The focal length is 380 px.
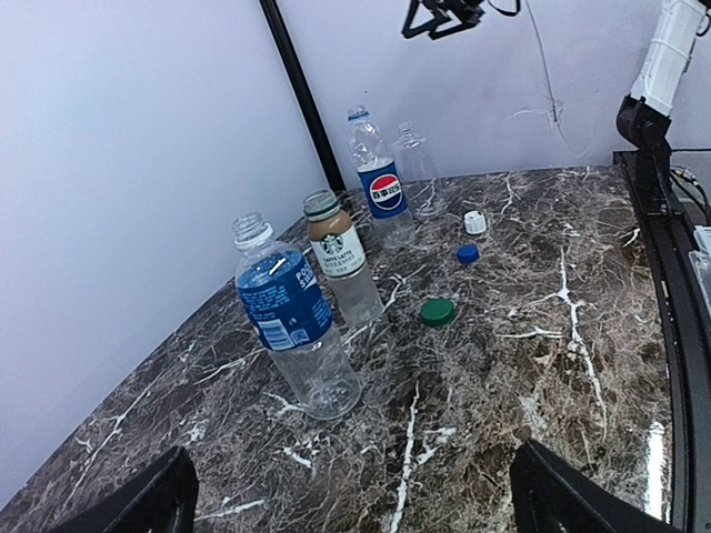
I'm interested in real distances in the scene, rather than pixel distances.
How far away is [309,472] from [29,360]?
47.1 cm

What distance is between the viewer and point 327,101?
949 mm

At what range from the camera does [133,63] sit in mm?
566

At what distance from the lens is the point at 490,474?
24.9 centimetres

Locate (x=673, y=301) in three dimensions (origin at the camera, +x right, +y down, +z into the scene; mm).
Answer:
(347, 36, 299)

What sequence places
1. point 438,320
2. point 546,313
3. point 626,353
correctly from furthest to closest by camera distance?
point 438,320 > point 546,313 > point 626,353

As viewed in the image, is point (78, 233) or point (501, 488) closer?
point (501, 488)

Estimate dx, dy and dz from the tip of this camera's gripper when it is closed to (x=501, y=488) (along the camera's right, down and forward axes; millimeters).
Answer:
(113, 110, 143)

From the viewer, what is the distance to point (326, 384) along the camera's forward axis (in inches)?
13.32

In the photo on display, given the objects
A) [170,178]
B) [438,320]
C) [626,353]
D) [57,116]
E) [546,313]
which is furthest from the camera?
[170,178]

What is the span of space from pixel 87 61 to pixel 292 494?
0.716 meters

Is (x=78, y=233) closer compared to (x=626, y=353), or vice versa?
(x=626, y=353)

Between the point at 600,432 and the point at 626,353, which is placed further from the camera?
the point at 626,353

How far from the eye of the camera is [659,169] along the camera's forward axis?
431 mm

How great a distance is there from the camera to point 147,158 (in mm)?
613

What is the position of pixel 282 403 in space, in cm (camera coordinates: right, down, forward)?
(-7.0, 14.8, 39.4)

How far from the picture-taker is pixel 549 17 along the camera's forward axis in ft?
1.872

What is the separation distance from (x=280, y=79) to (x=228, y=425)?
2.747 ft

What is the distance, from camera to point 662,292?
1.050 ft

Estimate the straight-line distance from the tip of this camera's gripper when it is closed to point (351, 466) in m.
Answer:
0.239

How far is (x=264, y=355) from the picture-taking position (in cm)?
47.9

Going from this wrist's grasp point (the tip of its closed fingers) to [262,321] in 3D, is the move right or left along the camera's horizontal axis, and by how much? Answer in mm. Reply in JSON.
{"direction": "left", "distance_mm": 69}

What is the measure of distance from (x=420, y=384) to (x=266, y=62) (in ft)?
2.780

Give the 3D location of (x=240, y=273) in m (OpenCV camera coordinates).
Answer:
(-0.085, 0.005, 0.297)

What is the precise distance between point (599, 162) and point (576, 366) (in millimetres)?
612

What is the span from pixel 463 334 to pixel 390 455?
6.21 inches

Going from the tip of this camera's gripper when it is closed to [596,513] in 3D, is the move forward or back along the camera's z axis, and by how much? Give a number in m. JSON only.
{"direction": "back", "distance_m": 0.041}
